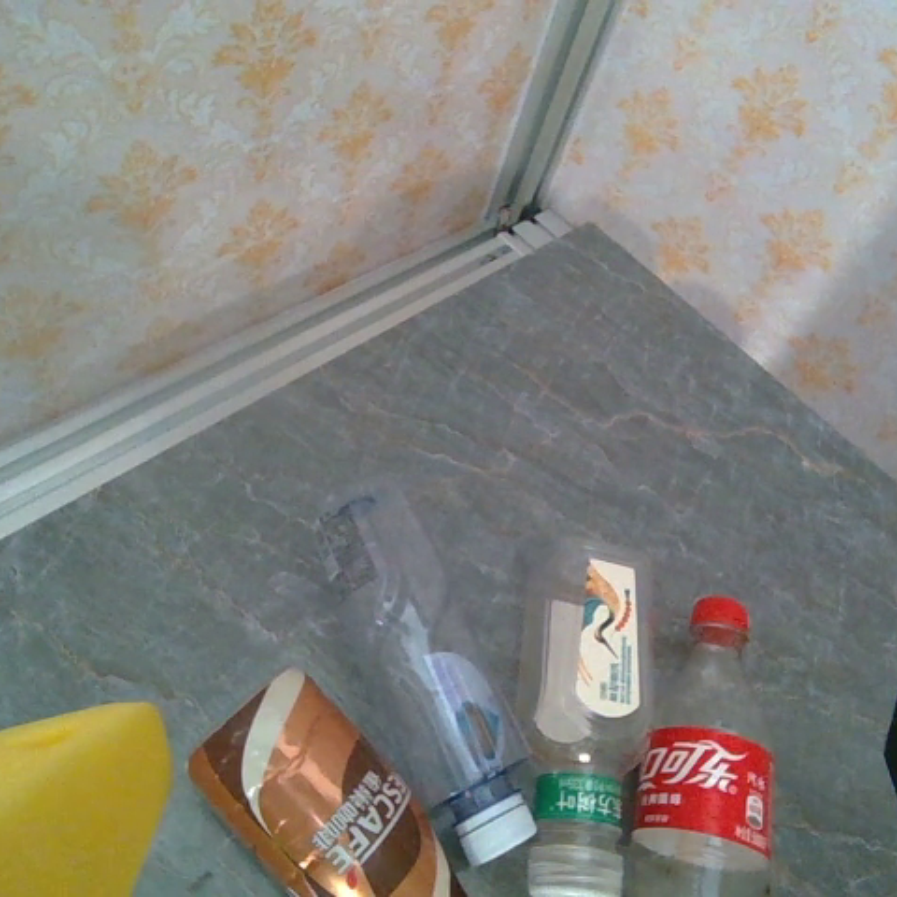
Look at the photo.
In the camera on the hand, the red-labelled bottle near (705,785) is how much up or down from the gripper center line? Down by 20.4 cm
Tell me the distance from the viewpoint to the red-labelled bottle near (705,785). ~32.5 cm
How far must the arm move sideways so the gripper is aligned with the red-labelled bottle near (705,785)? Right by 8.1 cm
